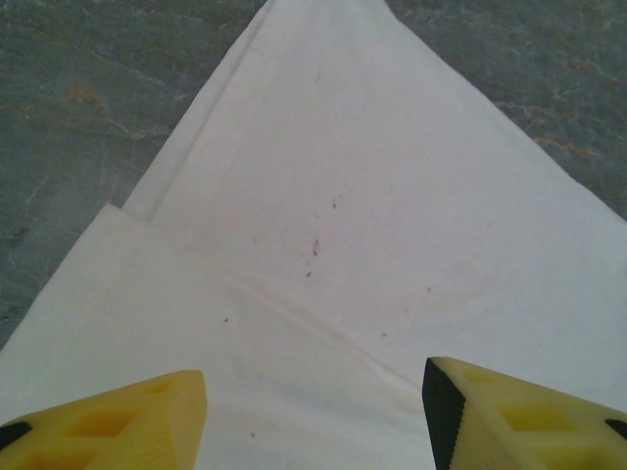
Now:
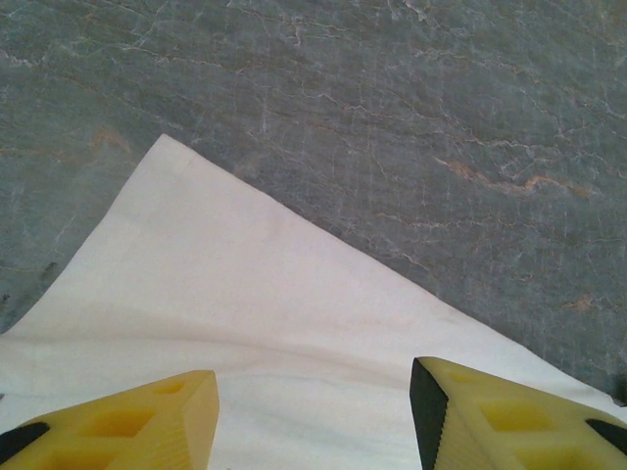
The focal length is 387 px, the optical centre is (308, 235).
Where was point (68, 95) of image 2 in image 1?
[34, 47]
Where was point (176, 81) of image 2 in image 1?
[155, 35]
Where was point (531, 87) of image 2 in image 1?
[524, 48]
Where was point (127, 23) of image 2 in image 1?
out of view
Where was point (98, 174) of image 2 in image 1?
[72, 132]
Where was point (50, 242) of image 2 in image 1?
[20, 205]
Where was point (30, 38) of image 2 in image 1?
out of view
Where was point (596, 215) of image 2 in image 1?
[600, 176]
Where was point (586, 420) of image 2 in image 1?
on the gripper
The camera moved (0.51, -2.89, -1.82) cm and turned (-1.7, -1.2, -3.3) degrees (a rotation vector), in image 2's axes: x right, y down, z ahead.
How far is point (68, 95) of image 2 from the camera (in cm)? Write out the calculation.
Same point in image 1: (34, 47)
Lens distortion: small
With the camera's turn undone = (34, 47) rotated by (1.7, 1.2, 3.3) degrees = (53, 20)
Parallax in y = 20 − 95 = -75 px
Pixels from centre = 20 − 235 = -215 px
Depth = (focal length × move down − pixels from centre × move ahead) / parallax = (387 × (-2.89) − (-215) × (-1.82)) / (-75) = (-1118.43 − 391.3) / (-75) = -1509.73 / (-75) = 20.1 cm
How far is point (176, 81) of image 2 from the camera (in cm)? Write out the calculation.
Same point in image 1: (155, 35)
Lens distortion: small
With the camera's turn undone = (155, 35) rotated by (1.7, 1.2, 3.3) degrees = (174, 13)
Parallax in y = 13 − 81 = -68 px
Pixels from centre = 13 − 235 = -222 px
Depth = (focal length × move down − pixels from centre × move ahead) / parallax = (387 × (-2.89) − (-222) × (-1.82)) / (-68) = (-1118.43 − 404.04) / (-68) = -1522.47 / (-68) = 22.4 cm
